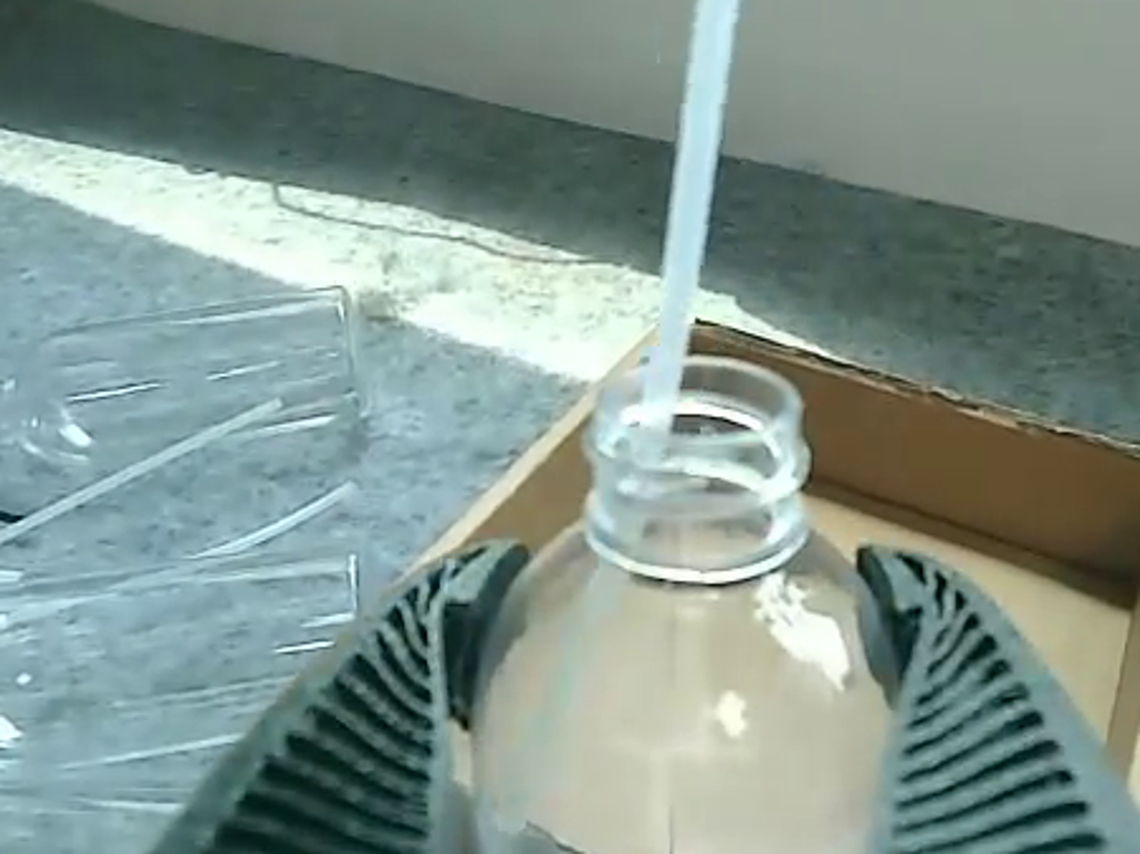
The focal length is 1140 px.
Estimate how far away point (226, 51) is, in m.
0.60
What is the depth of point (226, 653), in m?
0.28
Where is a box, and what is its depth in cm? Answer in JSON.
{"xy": [1080, 529], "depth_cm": 30.1}
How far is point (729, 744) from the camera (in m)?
0.10
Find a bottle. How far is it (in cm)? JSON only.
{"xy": [681, 726], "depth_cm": 9.6}
